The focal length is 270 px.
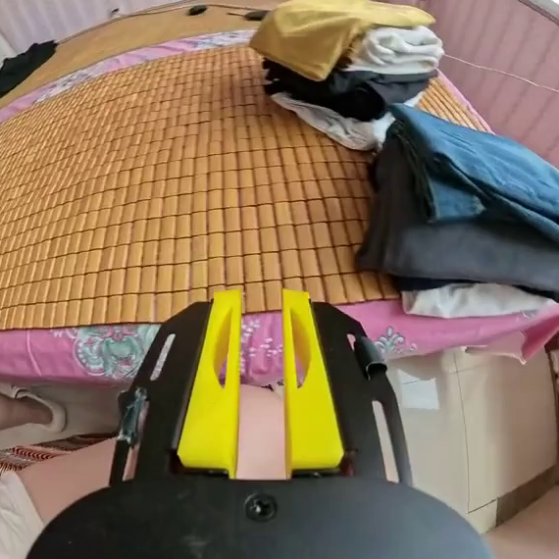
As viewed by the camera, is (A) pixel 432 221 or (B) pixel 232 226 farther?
(B) pixel 232 226

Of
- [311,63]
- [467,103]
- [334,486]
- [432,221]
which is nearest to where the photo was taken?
[334,486]

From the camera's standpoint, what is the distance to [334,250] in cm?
34.3

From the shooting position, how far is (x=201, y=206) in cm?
37.3

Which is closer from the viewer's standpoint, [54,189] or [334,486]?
[334,486]

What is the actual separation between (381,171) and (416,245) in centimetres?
11.3

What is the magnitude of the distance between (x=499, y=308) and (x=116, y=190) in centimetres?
60.2

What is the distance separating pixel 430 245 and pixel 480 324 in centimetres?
15.6

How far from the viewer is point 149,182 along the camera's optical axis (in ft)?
1.301

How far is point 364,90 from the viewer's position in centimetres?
36.5

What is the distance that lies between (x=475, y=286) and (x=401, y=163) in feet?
0.582

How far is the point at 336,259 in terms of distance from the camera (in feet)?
1.106

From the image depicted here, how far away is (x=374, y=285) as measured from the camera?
12.63 inches

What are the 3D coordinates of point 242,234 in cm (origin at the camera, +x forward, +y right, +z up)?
(35.5, -4.8, 5.9)

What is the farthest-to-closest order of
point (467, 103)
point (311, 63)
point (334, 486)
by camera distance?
point (467, 103) > point (311, 63) > point (334, 486)

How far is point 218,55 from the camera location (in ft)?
1.957

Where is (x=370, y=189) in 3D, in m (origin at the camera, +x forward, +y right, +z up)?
(0.383, 0.134, 0.132)

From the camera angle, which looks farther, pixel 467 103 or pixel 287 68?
pixel 467 103

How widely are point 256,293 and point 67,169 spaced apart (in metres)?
0.490

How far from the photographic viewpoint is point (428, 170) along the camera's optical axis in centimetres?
25.4

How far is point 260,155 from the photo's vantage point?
1.358ft

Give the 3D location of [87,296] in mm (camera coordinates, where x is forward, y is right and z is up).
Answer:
(319, -263, -22)

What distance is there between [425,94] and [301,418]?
0.741 metres
